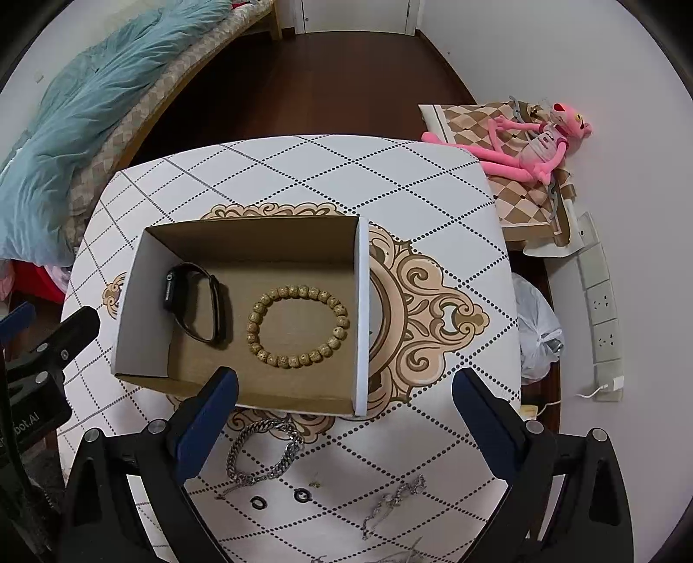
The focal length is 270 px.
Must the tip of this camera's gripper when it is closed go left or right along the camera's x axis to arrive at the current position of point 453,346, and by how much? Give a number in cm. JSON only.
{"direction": "right", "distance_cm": 8.9}

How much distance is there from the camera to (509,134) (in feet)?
1.79

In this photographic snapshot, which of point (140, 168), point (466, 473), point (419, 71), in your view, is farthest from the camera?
point (419, 71)

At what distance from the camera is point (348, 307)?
212 mm

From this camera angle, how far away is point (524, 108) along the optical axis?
50.1cm

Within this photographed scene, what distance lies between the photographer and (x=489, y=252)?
0.752ft

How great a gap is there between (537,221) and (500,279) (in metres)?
0.43

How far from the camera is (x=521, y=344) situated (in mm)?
447

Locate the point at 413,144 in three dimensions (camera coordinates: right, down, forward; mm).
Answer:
(81, -176, 271)

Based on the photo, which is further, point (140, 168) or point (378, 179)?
point (140, 168)

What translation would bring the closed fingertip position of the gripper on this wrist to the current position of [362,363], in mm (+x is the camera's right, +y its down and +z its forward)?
(8, -1, 5)

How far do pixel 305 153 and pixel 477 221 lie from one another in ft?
0.65

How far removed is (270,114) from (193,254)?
1027 mm

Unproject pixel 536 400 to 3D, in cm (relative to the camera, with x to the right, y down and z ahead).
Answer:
(52.8, 29.1, 55.0)

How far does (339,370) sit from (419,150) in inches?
9.92

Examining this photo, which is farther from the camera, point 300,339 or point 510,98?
point 510,98

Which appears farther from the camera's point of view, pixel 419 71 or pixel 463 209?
pixel 419 71

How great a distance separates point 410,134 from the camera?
86.8 centimetres

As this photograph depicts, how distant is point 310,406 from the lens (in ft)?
0.51

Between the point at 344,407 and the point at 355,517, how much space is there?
0.11 meters

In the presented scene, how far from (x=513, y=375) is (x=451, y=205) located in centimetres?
17.5

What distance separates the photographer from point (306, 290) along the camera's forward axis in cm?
21.2

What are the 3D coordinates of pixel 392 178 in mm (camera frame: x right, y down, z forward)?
(50, -120, 255)

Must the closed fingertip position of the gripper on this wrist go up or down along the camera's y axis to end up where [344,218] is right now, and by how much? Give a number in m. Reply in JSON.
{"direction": "up", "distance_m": 0.084}

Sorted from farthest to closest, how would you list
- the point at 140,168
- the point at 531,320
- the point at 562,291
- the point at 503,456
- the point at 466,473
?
the point at 562,291
the point at 531,320
the point at 140,168
the point at 466,473
the point at 503,456

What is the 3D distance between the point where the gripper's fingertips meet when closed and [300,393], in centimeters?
8.3

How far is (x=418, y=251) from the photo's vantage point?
23.0 cm
